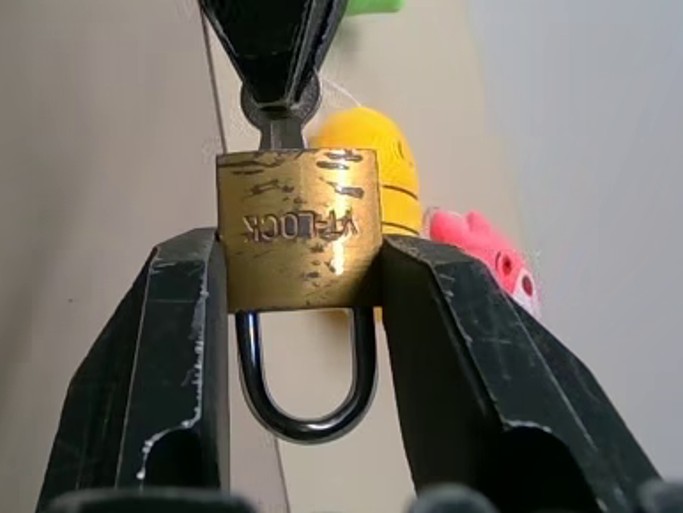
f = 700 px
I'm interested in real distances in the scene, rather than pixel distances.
Please estimate how far the spot at pixel (333, 6) lies from the spot at pixel (430, 478).
about 0.071 m
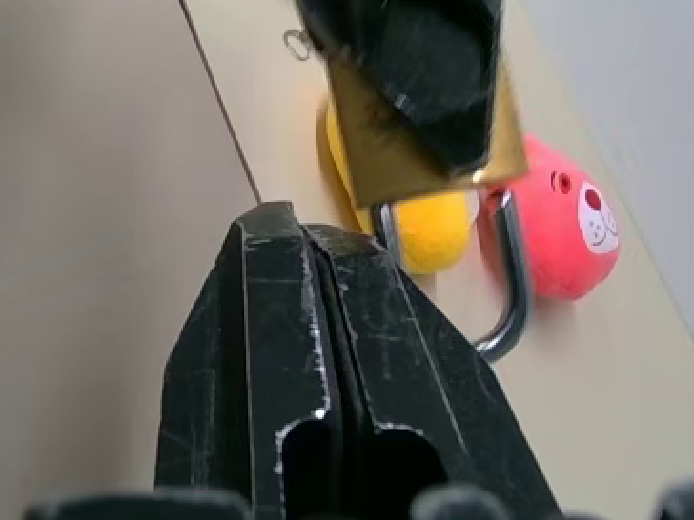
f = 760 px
Please estimate how far the spot at pixel (306, 159) lies from the spot at pixel (572, 128).
about 0.311 m
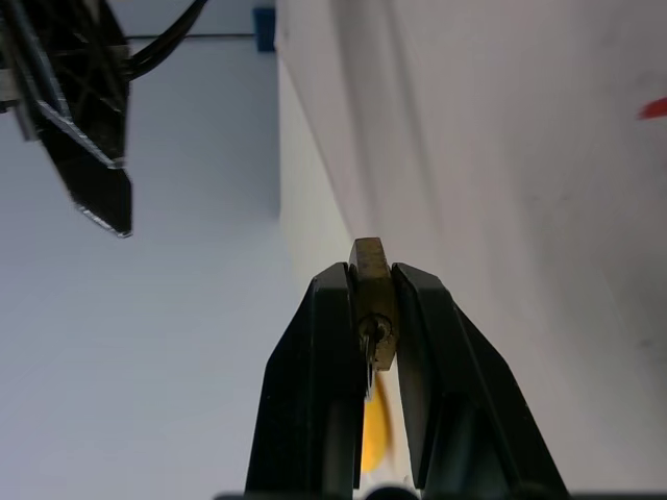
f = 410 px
Please estimate how far the spot at pixel (427, 86) lies from the spot at pixel (349, 323).
about 0.158 m
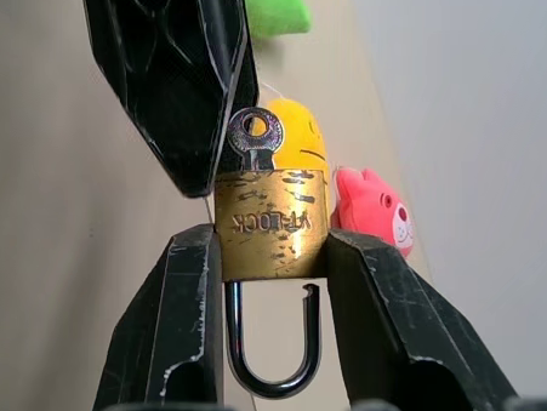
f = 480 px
Please estimate how far the spot at pixel (375, 79) lies from the spot at pixel (241, 124).
about 0.524 m
